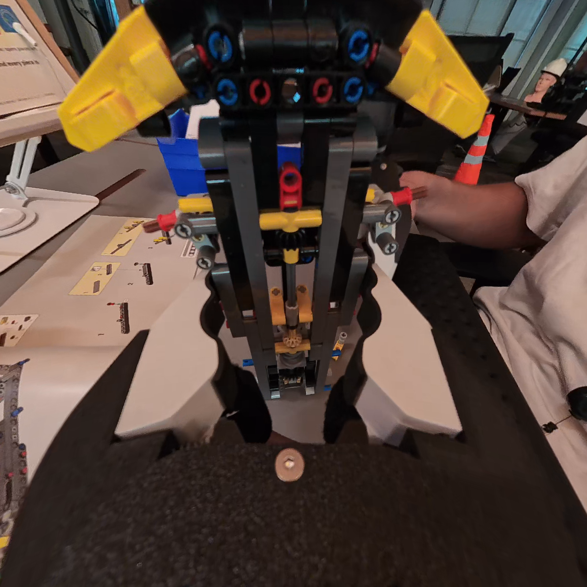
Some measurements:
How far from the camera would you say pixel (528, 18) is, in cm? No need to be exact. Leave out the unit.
463
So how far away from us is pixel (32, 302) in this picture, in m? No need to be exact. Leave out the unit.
0.27
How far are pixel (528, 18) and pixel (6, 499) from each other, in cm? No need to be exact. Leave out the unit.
833
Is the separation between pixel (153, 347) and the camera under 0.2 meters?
yes
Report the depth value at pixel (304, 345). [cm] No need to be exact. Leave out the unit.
15
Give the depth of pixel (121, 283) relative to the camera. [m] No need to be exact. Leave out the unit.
0.30
